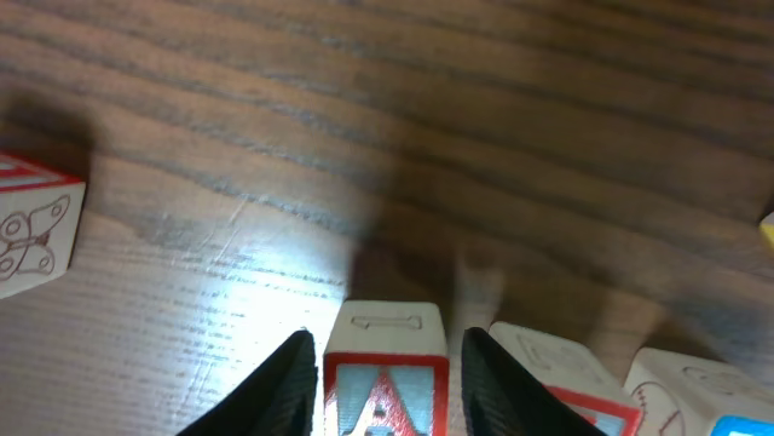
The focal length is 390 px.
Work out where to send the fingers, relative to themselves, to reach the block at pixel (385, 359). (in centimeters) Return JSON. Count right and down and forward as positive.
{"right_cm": 0.1, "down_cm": -0.7, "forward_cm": -0.6}
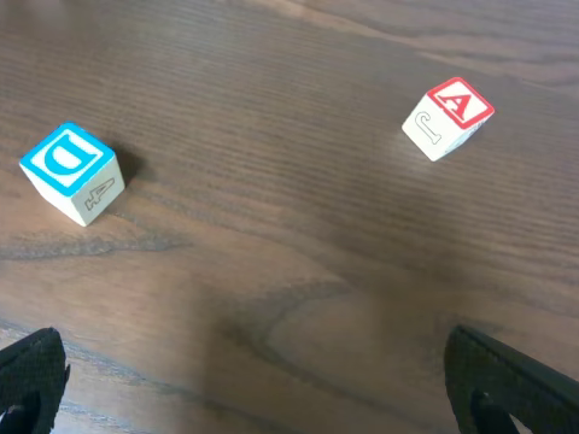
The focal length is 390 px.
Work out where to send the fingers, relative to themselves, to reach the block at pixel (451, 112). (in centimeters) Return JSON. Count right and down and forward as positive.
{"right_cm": 10.8, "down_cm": -3.5, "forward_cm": 14.1}
